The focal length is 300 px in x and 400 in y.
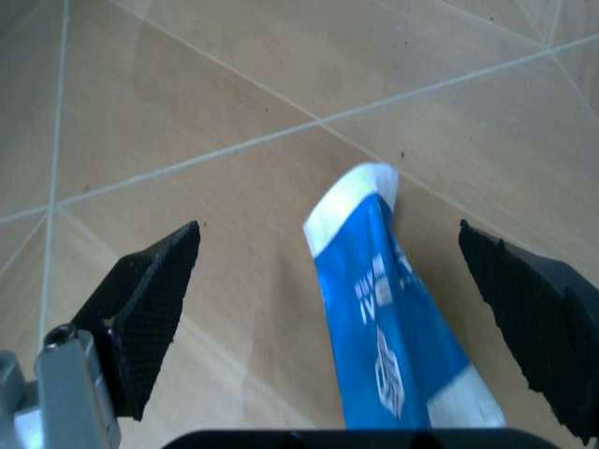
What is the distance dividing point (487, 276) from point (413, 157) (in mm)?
129

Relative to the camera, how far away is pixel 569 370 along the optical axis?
73 millimetres

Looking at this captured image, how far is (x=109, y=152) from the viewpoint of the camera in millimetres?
237

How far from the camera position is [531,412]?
0.537ft

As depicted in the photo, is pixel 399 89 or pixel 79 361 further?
pixel 399 89

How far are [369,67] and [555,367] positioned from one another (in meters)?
0.213

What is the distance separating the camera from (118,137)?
0.790ft

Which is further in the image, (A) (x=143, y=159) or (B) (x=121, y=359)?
(A) (x=143, y=159)

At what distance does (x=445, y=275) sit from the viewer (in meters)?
0.190

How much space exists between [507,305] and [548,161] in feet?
0.571

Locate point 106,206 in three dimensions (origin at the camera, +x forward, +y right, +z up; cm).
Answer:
(22.2, -14.1, 1.2)

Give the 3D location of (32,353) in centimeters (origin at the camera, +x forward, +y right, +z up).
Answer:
(19.1, -16.9, -6.0)

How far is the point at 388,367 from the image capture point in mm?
125

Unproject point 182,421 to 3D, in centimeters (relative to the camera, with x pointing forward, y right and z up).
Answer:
(17.4, -6.6, -8.4)

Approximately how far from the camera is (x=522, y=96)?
23.1 centimetres

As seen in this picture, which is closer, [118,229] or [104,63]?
[118,229]

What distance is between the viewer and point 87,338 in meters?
0.064

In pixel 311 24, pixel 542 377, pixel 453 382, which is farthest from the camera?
pixel 311 24

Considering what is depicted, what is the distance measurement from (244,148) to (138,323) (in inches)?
6.62

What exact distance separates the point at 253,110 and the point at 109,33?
162 mm

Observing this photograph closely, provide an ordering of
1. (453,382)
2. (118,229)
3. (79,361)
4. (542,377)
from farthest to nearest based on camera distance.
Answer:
(118,229) → (453,382) → (542,377) → (79,361)

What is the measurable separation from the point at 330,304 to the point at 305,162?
0.282 ft

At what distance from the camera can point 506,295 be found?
9.3 centimetres
